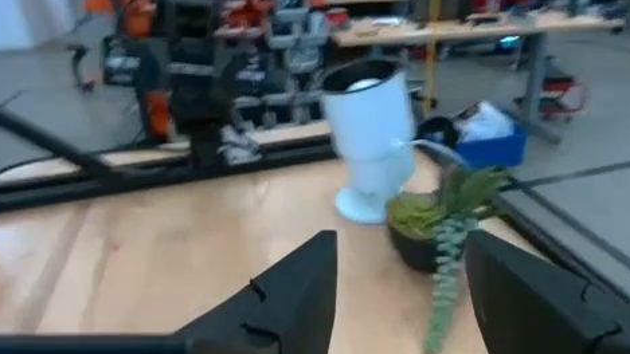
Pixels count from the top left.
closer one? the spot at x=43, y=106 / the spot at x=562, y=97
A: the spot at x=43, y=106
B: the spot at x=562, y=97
B
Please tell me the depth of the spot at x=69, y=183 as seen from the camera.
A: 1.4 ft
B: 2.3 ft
B
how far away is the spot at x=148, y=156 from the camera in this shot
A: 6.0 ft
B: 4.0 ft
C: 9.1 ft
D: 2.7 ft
D
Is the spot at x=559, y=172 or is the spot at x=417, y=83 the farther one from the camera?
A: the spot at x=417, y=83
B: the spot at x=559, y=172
A
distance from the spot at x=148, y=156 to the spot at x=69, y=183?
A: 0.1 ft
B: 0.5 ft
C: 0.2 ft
B
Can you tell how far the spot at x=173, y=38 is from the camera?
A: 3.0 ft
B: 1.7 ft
B
